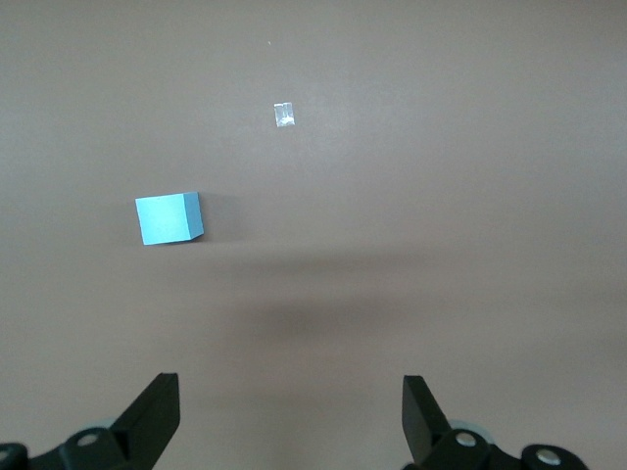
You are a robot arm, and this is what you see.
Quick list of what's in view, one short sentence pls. A light blue block, a small shiny silvery-white piece, and two black gripper fingers over a plain surface.
Which one's further back, pixel [417, 443] or pixel [333, 419]? Pixel [333, 419]
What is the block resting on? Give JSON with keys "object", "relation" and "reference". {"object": "block", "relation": "on", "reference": "plain flat surface"}
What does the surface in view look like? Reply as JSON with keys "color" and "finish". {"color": "grey-beige", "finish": "plain, smooth, slightly reflective"}
